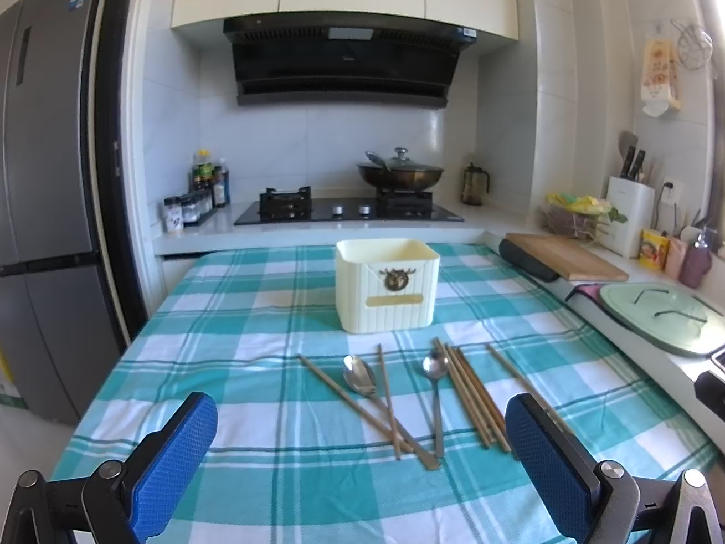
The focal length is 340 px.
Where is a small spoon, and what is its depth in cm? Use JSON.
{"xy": [435, 365], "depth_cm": 46.2}
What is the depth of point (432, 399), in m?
0.420
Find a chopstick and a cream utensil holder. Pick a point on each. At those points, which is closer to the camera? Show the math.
Chopstick: pixel (392, 420), depth ≈ 38.3 cm
Cream utensil holder: pixel (386, 280), depth ≈ 52.8 cm
Depths: 38.3 < 52.8
Answer: chopstick
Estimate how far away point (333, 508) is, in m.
0.275
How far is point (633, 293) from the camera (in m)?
0.544
